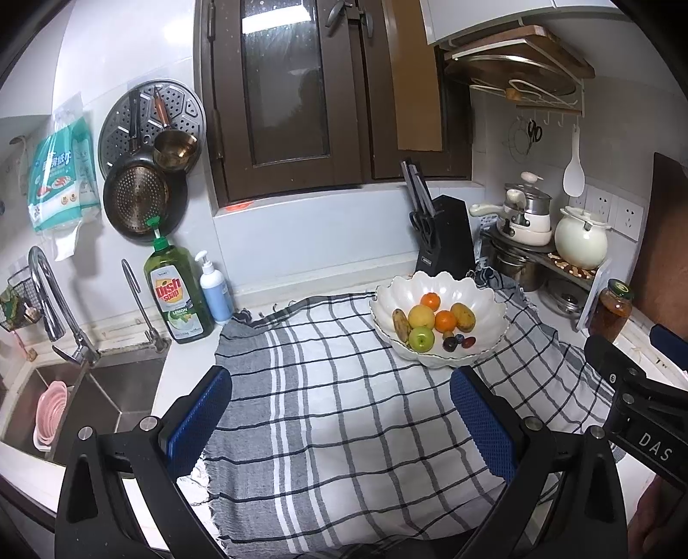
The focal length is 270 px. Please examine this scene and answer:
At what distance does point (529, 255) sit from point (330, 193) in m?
0.534

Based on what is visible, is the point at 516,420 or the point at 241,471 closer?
the point at 516,420

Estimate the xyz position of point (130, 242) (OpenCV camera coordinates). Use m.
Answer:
(-0.525, -0.100, 0.497)

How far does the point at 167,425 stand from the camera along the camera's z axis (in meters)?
0.061

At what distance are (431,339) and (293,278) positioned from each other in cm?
38.2

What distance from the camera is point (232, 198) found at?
0.606 meters

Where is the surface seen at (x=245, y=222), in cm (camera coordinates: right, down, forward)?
(-22.9, -13.4, 58.2)

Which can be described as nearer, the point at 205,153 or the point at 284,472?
the point at 284,472

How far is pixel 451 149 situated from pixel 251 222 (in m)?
0.630

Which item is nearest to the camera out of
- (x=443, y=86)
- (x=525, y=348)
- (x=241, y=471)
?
(x=241, y=471)

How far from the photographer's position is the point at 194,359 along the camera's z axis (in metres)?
0.497

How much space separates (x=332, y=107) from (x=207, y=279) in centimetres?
49.4

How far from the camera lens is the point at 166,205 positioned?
0.461m

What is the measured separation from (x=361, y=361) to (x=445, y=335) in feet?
0.569

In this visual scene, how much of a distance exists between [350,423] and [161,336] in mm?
541

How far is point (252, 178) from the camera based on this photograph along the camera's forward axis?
1.940 ft

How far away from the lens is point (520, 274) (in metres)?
0.610

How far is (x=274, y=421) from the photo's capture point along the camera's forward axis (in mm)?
366

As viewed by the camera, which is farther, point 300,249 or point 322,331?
point 300,249

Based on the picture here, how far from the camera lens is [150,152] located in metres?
0.397

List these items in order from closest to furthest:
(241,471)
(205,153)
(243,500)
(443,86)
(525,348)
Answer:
(243,500) → (241,471) → (525,348) → (205,153) → (443,86)

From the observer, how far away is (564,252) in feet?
1.626

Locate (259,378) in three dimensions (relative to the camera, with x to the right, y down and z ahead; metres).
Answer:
(-0.157, 0.182, 0.448)
